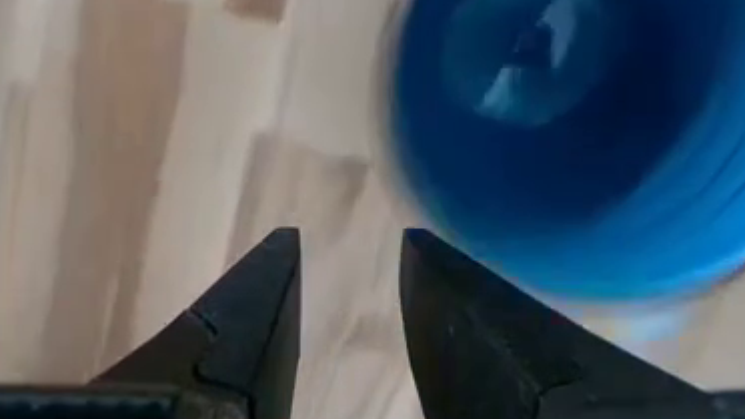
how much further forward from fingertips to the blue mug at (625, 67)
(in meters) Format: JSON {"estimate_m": 0.101}
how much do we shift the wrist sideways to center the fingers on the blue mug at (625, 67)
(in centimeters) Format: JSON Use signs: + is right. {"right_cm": 9.1}
